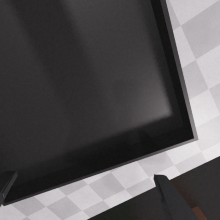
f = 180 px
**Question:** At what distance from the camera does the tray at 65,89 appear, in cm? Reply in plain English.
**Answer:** In this image, the depth of the tray at 65,89 is roughly 25 cm.

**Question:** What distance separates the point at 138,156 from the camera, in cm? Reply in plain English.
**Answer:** The distance from the camera to the point at 138,156 is 26 cm.

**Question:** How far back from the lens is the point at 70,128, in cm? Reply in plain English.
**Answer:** The point at 70,128 is at a depth of 27 cm.

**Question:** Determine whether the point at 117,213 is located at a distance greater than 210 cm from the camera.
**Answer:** No.

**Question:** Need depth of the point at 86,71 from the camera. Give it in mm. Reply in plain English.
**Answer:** Along the camera's viewing axis, the point at 86,71 is 237 mm out.

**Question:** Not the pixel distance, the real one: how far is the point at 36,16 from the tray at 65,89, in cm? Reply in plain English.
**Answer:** The vector from the point at 36,16 to the tray at 65,89 has a length of 9 cm.

